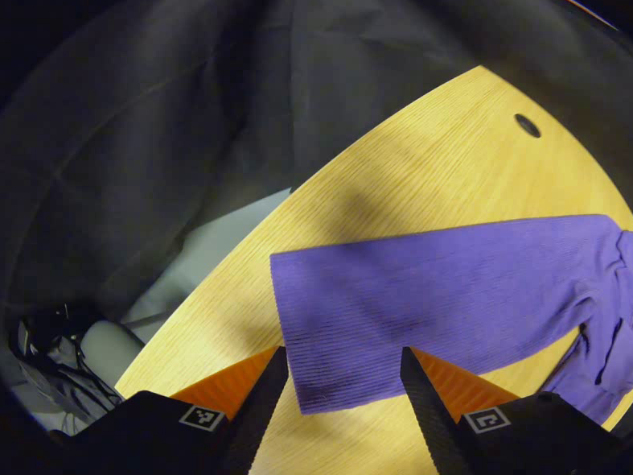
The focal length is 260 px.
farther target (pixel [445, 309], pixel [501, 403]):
Pixel [445, 309]
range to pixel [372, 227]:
18.9 cm
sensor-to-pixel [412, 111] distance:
23.3 cm
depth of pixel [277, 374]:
12.1 cm
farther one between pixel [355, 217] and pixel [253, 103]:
Pixel [253, 103]
